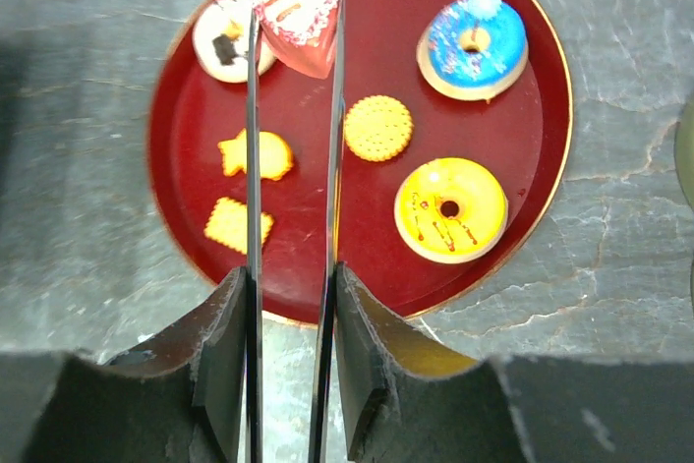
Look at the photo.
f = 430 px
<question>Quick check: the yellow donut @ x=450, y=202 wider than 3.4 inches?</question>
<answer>No</answer>
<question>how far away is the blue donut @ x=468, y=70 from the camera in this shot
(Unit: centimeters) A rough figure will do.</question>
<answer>27 centimeters</answer>
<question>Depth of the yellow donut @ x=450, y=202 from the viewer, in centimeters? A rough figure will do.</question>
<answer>26 centimeters</answer>
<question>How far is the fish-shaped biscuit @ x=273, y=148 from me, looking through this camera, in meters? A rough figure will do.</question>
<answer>0.31 meters</answer>
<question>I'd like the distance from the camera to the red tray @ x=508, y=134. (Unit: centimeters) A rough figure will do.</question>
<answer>29 centimeters</answer>
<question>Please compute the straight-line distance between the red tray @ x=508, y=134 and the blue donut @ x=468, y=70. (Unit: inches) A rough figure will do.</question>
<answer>2 inches</answer>
